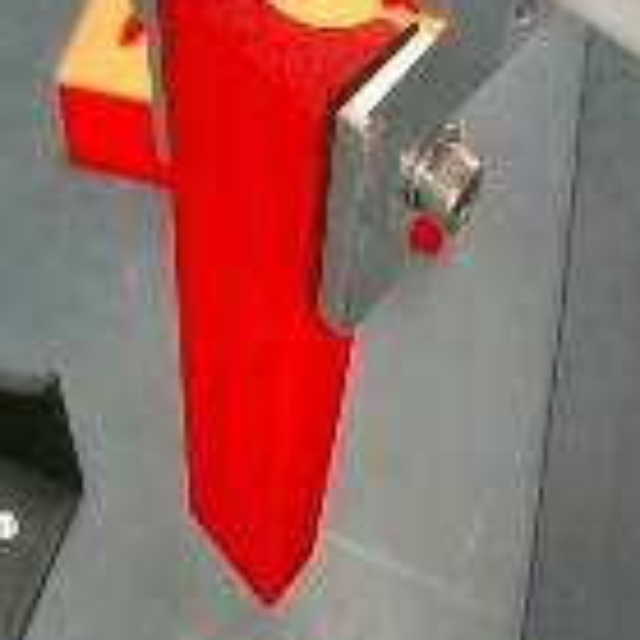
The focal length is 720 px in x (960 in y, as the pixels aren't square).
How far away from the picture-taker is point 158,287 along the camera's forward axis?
1.309 ft

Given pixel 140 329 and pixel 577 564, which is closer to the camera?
pixel 577 564

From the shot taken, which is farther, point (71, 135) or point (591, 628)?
point (71, 135)

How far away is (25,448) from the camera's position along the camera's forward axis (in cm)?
31.7

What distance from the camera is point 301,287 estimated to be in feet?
0.467

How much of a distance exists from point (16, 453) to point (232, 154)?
0.237m

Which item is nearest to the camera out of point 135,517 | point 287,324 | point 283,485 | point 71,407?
point 287,324

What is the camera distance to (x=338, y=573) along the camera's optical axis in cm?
33.5

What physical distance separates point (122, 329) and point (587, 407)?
24.0 centimetres

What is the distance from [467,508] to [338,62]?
26.7 cm

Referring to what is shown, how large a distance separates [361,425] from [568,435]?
3.96 inches

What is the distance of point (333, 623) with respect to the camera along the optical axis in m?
0.324

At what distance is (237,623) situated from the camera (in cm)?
31.8

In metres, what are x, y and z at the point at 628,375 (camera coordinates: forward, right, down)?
(0.361, 0.147, 0.020)

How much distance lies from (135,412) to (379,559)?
0.437ft

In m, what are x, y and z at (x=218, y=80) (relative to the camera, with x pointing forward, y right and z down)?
(0.131, -0.019, -0.033)

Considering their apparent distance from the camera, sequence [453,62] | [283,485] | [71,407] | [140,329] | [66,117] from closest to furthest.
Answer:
[453,62] → [283,485] → [71,407] → [140,329] → [66,117]

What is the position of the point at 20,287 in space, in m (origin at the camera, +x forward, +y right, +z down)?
(0.388, -0.168, -0.014)

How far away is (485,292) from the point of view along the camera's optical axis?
42.3 cm

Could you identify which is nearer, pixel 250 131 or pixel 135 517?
pixel 250 131

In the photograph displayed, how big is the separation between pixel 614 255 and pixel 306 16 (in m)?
0.204

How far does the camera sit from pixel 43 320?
0.380 metres

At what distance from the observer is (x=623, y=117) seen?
46.5 cm
